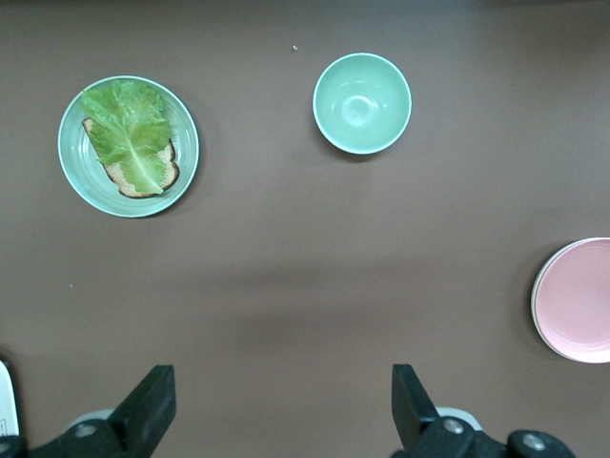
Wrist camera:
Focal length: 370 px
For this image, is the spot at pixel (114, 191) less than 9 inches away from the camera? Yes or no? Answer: No.
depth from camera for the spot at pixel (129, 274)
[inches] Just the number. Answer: 22.4
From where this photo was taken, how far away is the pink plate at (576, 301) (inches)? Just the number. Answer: 23.0
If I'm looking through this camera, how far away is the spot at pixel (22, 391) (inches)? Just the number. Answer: 22.8
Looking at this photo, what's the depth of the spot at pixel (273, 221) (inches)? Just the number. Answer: 22.3
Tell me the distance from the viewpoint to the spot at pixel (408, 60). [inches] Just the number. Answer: 21.7
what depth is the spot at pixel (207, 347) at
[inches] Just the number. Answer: 22.8
